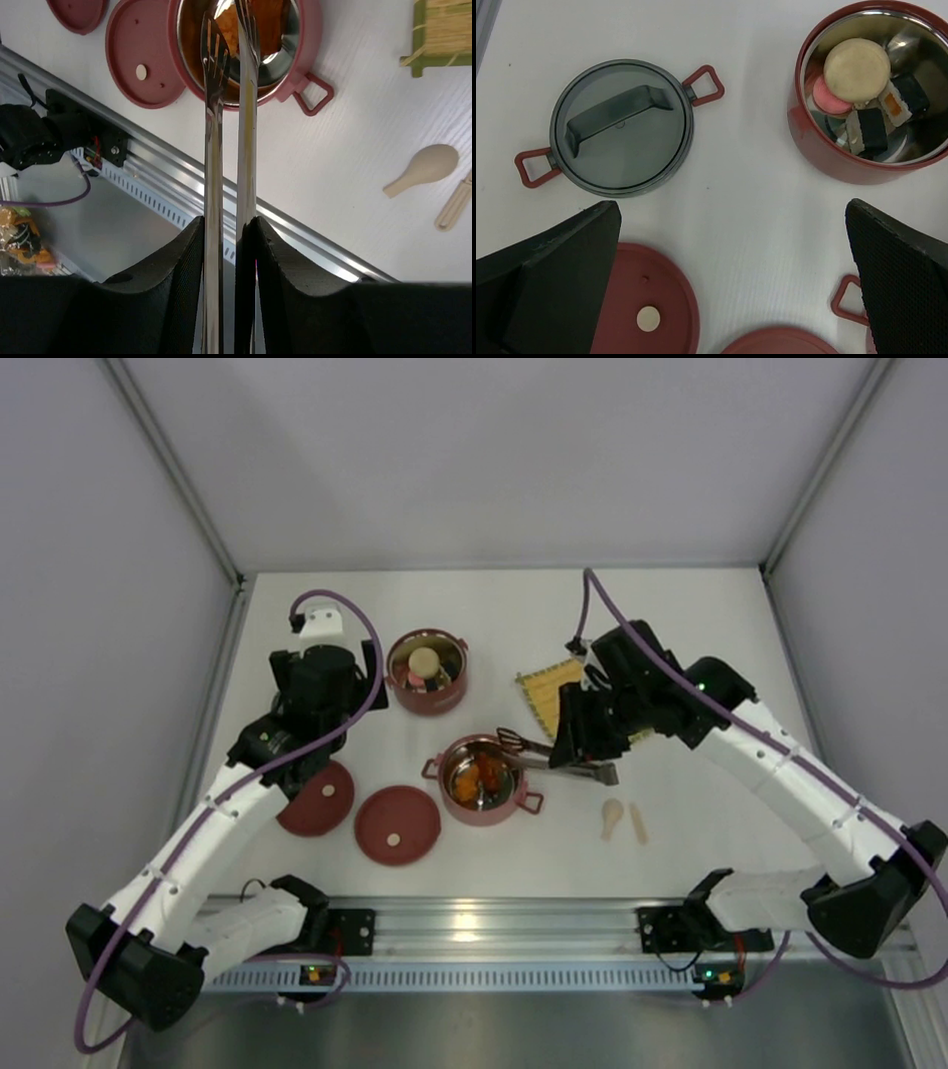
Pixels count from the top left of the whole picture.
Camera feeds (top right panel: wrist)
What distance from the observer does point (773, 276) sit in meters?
0.367

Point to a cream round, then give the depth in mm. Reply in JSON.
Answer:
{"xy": [856, 68], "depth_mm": 347}

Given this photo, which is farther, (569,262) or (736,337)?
(736,337)

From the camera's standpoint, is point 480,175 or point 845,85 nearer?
point 845,85

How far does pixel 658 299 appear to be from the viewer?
36.3 centimetres

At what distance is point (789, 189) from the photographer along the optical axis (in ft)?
1.249

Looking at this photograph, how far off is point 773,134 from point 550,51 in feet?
0.850

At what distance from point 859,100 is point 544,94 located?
32.1cm

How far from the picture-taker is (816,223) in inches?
14.67

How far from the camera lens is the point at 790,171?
0.384 meters

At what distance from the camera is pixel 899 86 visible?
0.348m

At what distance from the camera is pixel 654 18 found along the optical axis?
0.427 meters

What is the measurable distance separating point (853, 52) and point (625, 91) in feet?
0.734

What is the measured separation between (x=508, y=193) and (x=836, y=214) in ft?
1.065

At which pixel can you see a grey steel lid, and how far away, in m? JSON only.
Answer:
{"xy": [621, 125], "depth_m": 0.391}

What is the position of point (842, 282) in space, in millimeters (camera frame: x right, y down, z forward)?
(120, 96, 359)

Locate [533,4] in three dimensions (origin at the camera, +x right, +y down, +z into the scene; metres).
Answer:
(-0.202, -0.196, 0.442)

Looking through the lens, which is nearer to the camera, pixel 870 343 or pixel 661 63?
pixel 870 343

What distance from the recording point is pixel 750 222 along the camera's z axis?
0.377 meters
